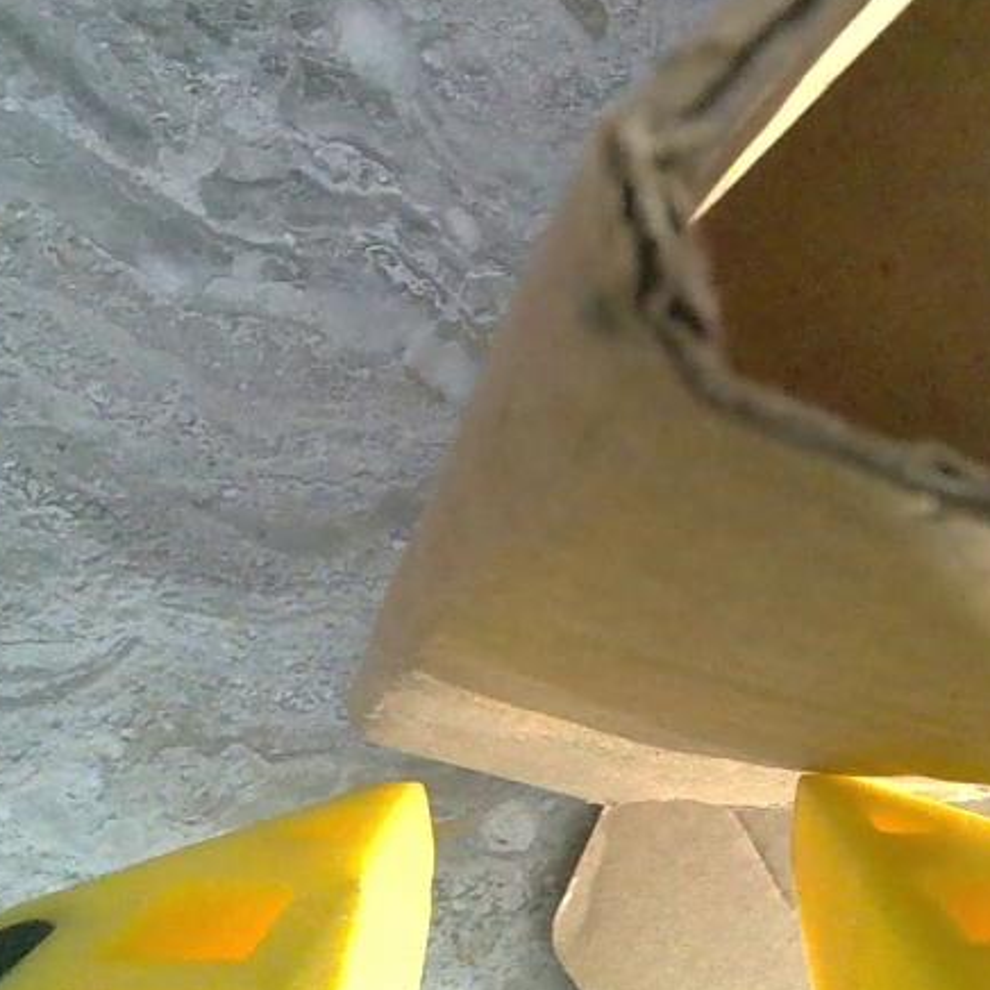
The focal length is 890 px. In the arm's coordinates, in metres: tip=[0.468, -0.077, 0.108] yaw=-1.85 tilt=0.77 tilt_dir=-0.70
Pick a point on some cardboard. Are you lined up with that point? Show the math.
Cardboard: at (707, 571)
Going straight down, the gripper lands at: (442, 777)
Error right in the picture ≈ -0.011 m, after correcting for the viewing angle (in raw pixels, the point is right of the landing spot)
Error up in the picture ≈ 0.020 m
Picture right, in the arm's axes = (cos(yaw), sin(yaw)) = (cos(-1.85), sin(-1.85)) = (-0.276, -0.961)
Picture up, in the arm's axes = (-sin(yaw), cos(yaw)) = (0.961, -0.276)
Move = error right · picture right + error up · picture up = -0.011 · (-0.276, -0.961) + 0.020 · (0.961, -0.276) = (0.022, 0.005) m
New position = tip + move = (0.468, -0.077) + (0.022, 0.005) = (0.490, -0.072) m
Length of the move = √(0.022² + 0.005²) = 0.023 m
Lined up (within 0.02 m)? 0.023 ≥ 0.02, so no
